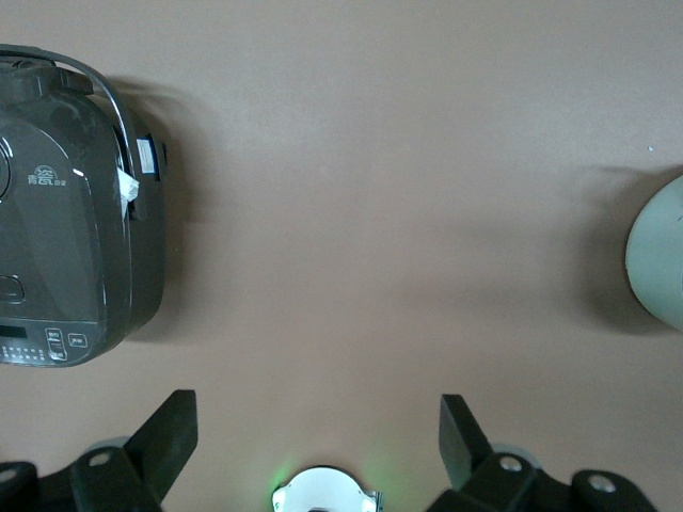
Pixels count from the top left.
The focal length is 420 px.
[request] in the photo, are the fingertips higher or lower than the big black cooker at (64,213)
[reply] Lower
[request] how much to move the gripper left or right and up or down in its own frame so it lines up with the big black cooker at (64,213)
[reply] 11.8 inches left / 3.5 inches up
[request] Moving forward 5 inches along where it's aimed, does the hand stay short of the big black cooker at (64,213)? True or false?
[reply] True
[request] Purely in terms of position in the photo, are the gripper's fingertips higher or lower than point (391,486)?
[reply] Higher
